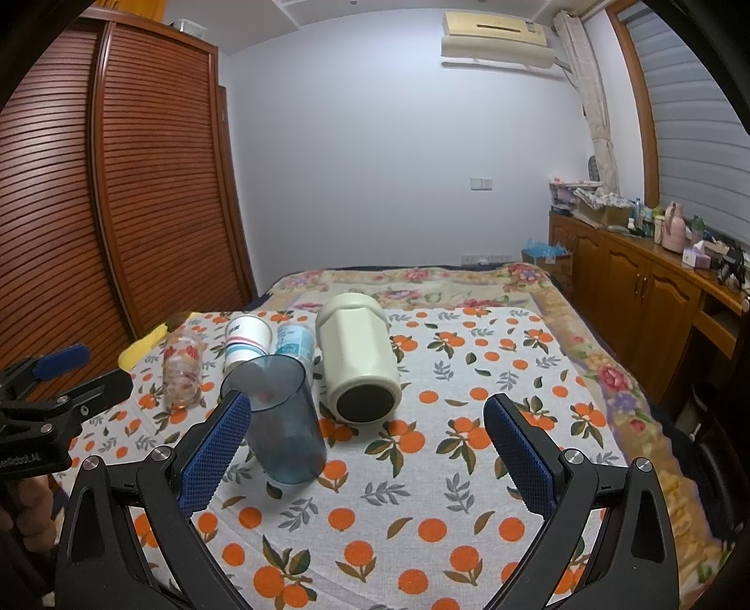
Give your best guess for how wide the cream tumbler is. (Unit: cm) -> My estimate is 7.0 centimeters.
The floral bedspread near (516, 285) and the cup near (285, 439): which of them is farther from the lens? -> The floral bedspread is farther.
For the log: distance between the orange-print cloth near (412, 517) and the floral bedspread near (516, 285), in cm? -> Best guess: 124.4 centimeters.
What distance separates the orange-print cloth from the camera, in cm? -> 17.9 centimeters, roughly.
